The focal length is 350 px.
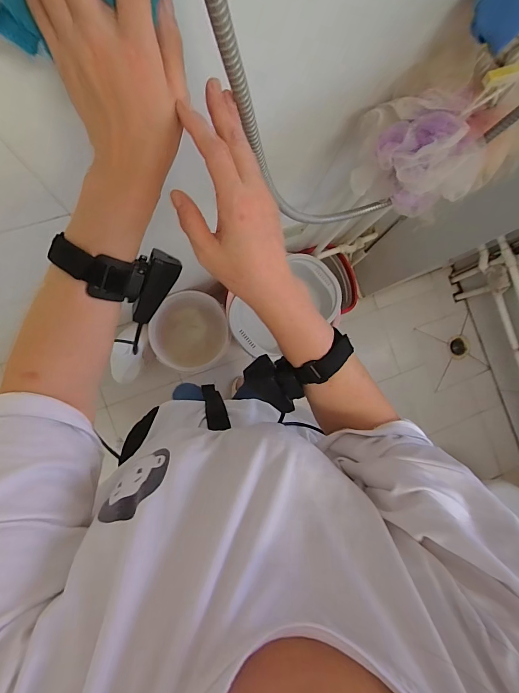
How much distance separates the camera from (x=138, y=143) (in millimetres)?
253

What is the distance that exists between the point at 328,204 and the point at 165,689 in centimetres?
84.1

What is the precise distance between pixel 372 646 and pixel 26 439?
25.6 centimetres

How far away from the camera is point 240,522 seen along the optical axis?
0.23 metres

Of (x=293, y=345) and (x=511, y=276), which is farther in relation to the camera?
(x=511, y=276)

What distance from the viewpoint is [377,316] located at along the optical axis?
4.850ft

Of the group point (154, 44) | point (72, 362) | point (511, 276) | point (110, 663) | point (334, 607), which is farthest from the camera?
point (511, 276)

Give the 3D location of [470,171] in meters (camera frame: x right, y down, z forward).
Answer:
(0.267, -0.221, 0.438)

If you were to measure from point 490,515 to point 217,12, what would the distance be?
373mm

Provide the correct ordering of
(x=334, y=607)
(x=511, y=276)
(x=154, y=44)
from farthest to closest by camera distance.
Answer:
(x=511, y=276) → (x=154, y=44) → (x=334, y=607)

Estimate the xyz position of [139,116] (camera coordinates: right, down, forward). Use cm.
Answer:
(-8.3, -16.0, 24.1)

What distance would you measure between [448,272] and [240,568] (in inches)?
62.61

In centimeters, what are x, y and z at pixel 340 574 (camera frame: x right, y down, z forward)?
(4.9, 13.8, 20.9)

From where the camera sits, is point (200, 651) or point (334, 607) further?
point (334, 607)

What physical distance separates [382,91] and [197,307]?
0.97 meters

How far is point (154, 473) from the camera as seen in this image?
0.25m

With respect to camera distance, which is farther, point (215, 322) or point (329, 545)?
point (215, 322)

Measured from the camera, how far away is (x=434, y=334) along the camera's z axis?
149.7 cm

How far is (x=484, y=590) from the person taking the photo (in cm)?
19.3

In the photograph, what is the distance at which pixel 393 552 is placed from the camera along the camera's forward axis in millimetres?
214

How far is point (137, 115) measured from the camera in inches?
9.47

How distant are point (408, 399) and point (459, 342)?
0.33m

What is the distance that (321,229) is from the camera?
1039mm
